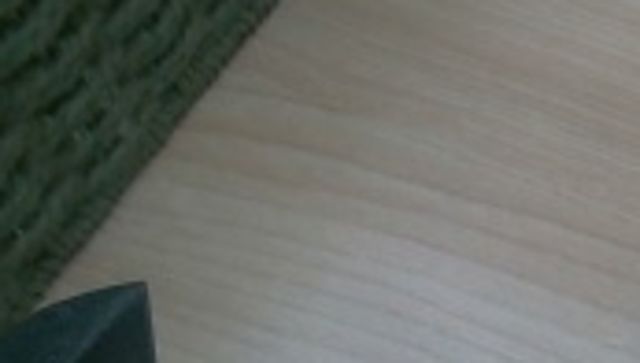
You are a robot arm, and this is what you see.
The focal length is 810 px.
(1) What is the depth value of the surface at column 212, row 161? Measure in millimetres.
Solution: Roughly 202 millimetres.
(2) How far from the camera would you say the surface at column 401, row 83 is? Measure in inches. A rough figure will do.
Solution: Estimated at 8 inches.
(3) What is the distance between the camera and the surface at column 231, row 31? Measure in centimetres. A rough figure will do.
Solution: Roughly 21 centimetres from the viewpoint.
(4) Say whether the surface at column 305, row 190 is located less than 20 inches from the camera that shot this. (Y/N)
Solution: Y
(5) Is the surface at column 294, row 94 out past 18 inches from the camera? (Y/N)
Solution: N
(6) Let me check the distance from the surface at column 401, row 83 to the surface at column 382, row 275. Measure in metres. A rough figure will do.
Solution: approx 0.06 metres
